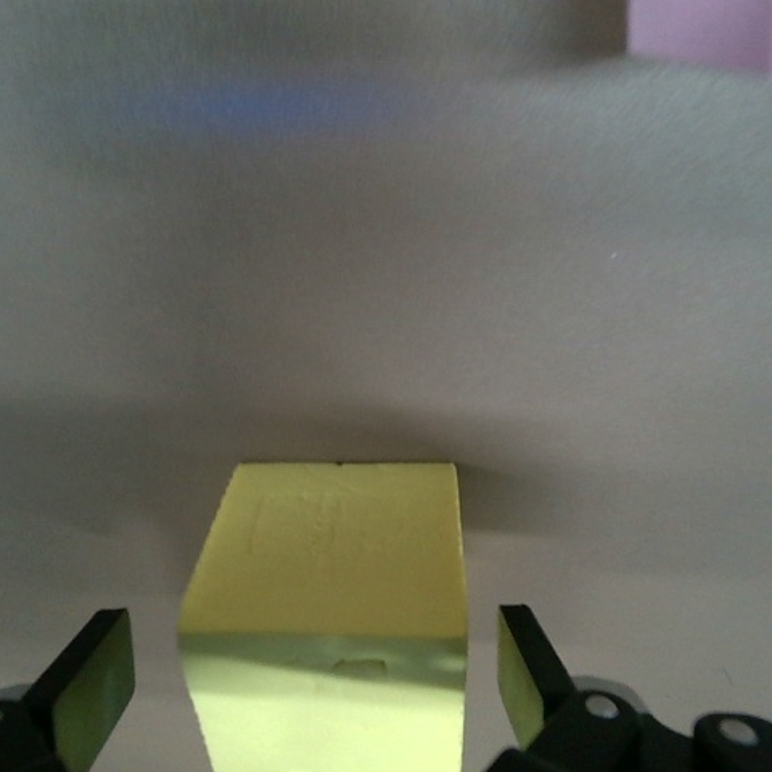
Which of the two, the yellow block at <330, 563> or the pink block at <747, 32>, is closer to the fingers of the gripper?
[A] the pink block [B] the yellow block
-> B
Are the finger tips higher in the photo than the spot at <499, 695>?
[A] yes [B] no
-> A
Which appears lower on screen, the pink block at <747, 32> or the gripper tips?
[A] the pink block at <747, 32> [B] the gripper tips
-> B
